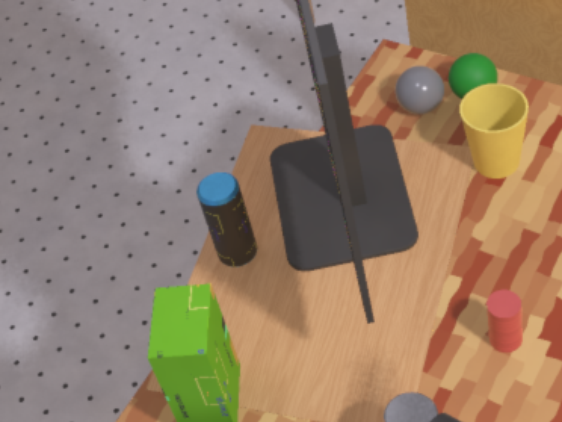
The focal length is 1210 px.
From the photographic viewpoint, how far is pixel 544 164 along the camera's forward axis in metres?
1.586

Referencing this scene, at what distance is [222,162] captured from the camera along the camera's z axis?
2518mm

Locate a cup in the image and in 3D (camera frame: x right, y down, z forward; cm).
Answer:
(494, 114), at (27.8, -12.6, 158.0)

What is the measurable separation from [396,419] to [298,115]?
1358 millimetres

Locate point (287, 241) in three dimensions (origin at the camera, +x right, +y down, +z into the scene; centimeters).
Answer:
(0.9, 3.9, 156.2)

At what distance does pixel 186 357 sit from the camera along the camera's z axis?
128.7 centimetres

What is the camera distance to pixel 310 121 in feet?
8.365

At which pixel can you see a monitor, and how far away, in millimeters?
(310, 159), 1644 millimeters

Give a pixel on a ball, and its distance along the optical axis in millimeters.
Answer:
[472, 73], 1626 millimeters

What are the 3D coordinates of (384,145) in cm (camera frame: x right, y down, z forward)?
(14.0, -8.8, 163.7)

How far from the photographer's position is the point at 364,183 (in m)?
1.601

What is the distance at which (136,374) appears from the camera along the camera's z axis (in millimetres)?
2224

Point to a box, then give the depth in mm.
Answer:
(194,359), 1289 mm

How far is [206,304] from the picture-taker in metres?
1.320

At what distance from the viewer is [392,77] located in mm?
1731

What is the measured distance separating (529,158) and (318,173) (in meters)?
0.278
